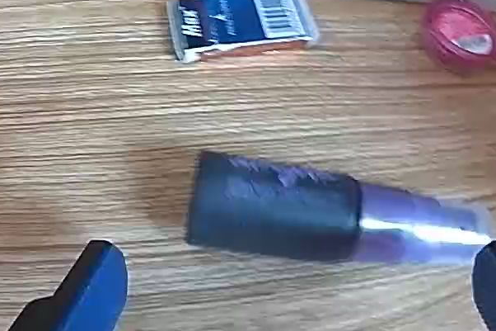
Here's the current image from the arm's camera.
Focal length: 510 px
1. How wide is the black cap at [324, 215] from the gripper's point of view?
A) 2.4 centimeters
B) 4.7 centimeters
A
